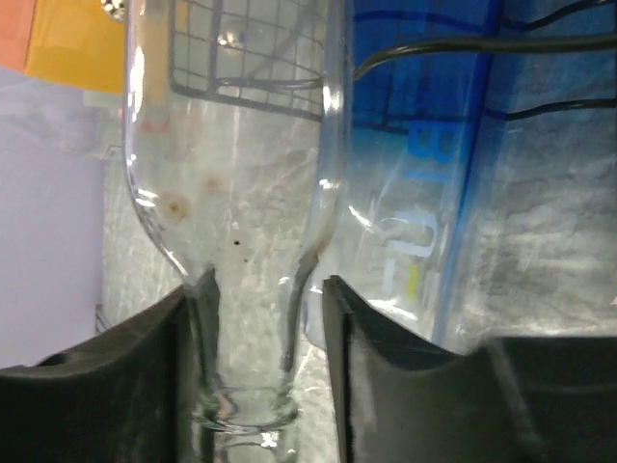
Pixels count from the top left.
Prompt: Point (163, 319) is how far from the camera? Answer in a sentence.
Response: The distance from the camera to point (163, 319) is 95mm.

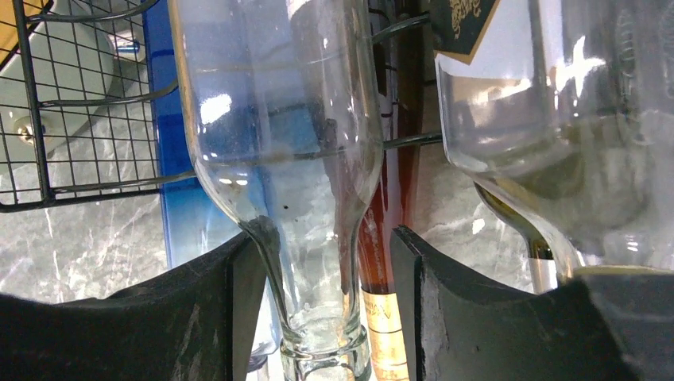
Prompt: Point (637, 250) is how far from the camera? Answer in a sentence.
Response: The distance from the camera to point (637, 250) is 71mm.

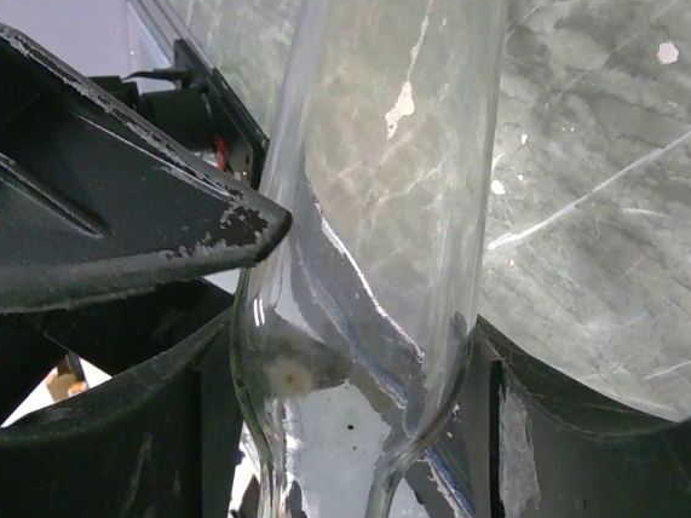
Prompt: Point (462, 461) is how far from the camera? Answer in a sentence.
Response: The distance from the camera to point (462, 461) is 333mm.

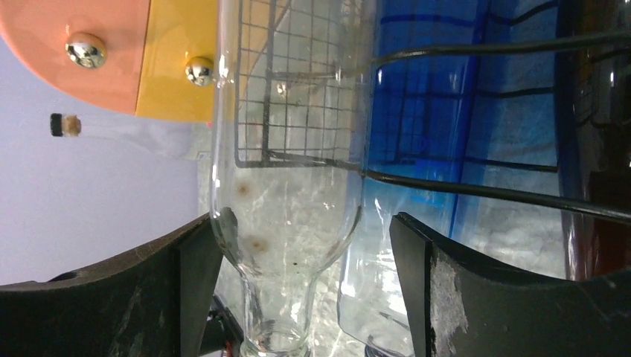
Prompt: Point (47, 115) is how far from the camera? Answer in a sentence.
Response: The distance from the camera to point (47, 115) is 677mm.

